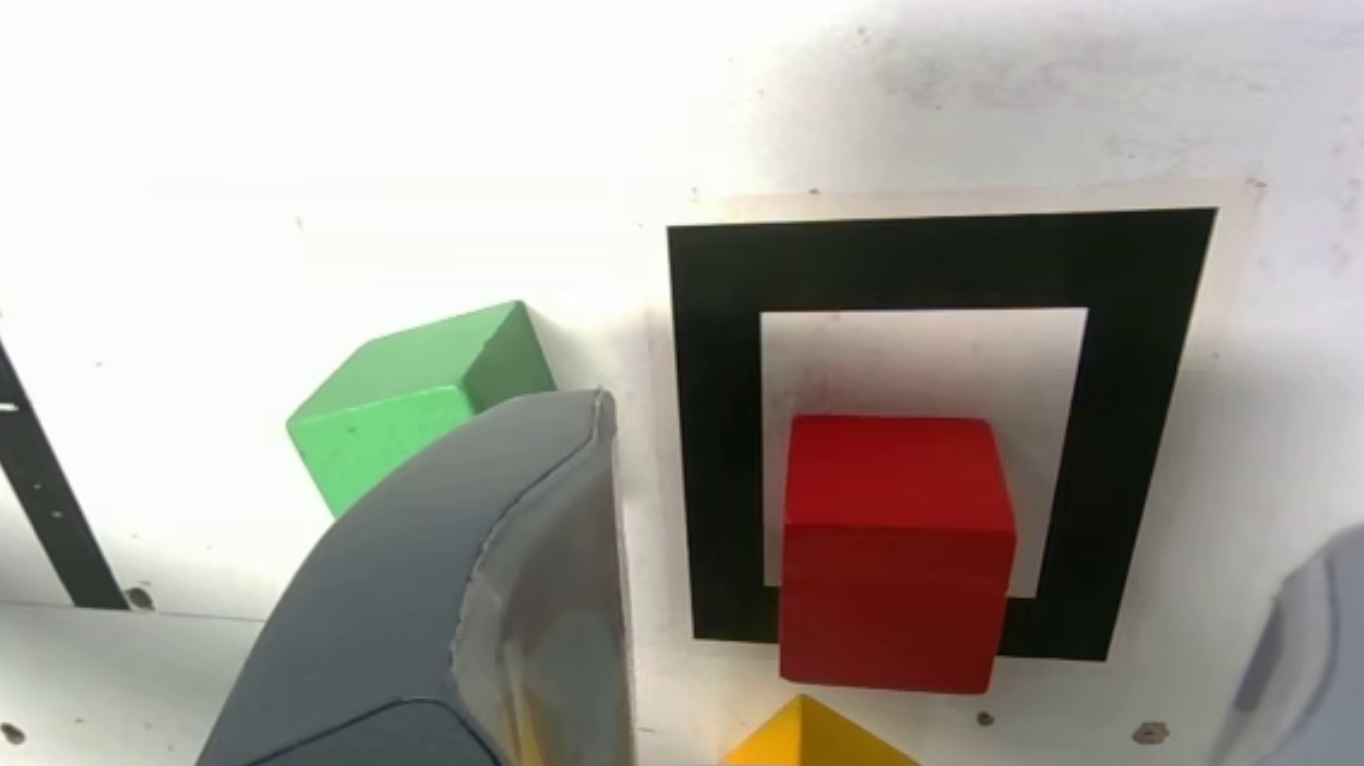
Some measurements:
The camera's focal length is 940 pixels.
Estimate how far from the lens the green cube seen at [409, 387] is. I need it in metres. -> 0.174 metres
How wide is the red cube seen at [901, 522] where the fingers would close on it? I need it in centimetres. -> 3.9 centimetres
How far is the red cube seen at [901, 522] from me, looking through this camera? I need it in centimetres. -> 16.6 centimetres
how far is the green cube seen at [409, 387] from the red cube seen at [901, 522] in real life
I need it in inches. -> 3.6 inches
